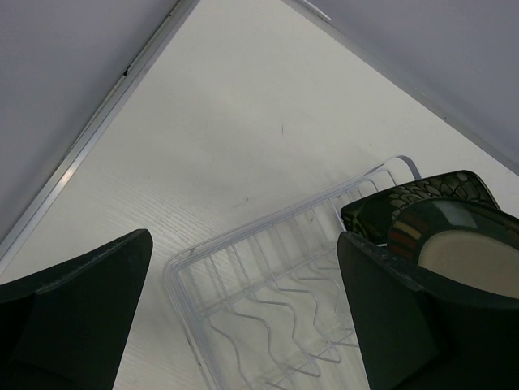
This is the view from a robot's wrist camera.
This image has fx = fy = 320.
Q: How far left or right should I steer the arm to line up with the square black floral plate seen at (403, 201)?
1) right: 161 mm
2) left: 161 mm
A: 1)
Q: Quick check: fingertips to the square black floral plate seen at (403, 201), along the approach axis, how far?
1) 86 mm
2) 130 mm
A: 2)
